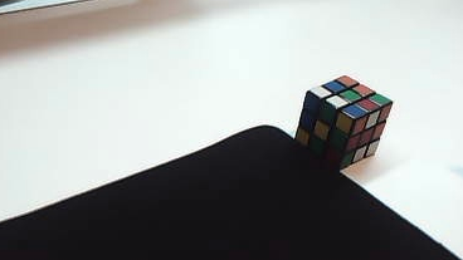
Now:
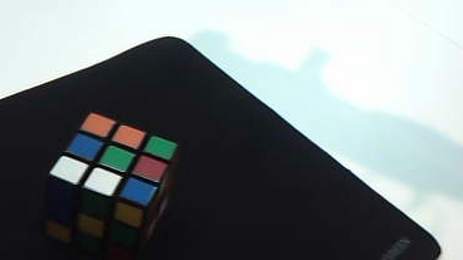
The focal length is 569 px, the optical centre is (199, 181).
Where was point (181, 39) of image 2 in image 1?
[276, 127]
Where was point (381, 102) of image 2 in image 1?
out of view
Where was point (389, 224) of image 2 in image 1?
out of view
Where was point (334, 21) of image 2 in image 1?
[421, 110]
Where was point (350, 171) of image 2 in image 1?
[440, 244]
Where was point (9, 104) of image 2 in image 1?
[128, 182]
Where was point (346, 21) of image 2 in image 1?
[434, 109]
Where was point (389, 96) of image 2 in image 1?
out of view
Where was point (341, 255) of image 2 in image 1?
out of view
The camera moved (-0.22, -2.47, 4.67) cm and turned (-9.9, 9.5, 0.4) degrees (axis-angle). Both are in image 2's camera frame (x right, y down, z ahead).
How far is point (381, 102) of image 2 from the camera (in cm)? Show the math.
Match in image 1: out of view, so can't triangulate
Depth by eye ≈ 51.4 cm
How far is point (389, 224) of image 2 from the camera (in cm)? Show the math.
Match in image 1: out of view, so can't triangulate
Depth by eye ≈ 41.0 cm
